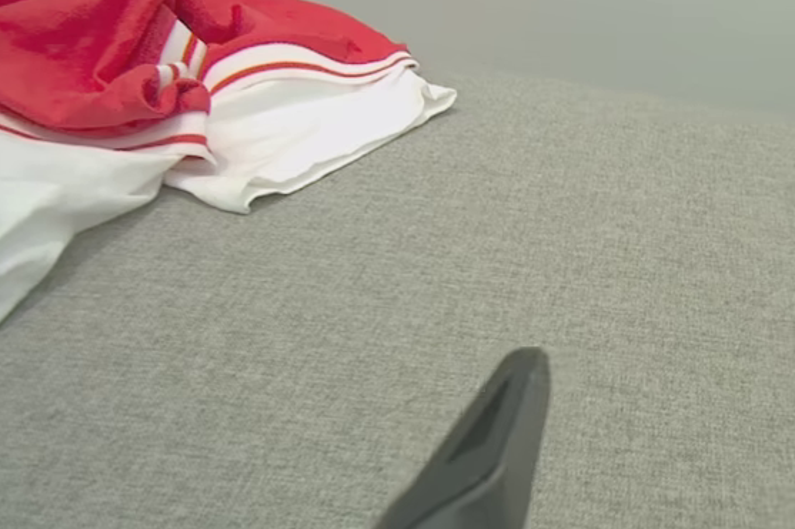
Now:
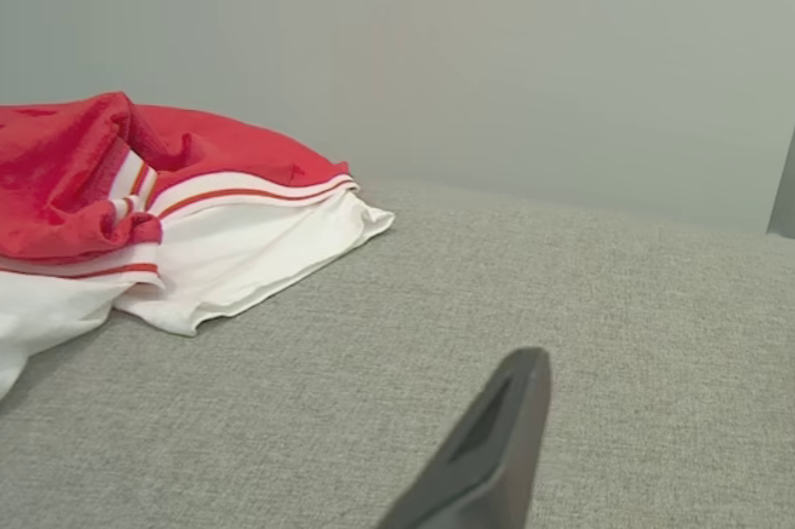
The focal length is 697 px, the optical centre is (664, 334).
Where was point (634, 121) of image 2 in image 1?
[709, 8]
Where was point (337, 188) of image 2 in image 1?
[395, 65]
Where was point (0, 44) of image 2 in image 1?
out of view
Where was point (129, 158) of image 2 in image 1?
[176, 28]
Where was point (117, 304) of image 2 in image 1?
[167, 180]
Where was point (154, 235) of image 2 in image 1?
[202, 104]
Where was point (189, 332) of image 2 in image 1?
[242, 210]
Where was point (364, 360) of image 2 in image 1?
[427, 241]
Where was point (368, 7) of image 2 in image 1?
out of view
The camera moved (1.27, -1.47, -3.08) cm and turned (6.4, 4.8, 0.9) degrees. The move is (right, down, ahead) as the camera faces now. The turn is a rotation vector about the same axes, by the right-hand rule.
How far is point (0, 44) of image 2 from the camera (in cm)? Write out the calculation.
In image 1: out of view, so can't triangulate
Depth ≈ 65.5 cm
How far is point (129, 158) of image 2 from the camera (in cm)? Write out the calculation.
In image 1: (176, 28)
Lens distortion: too large to triangulate
Depth ≈ 32.9 cm
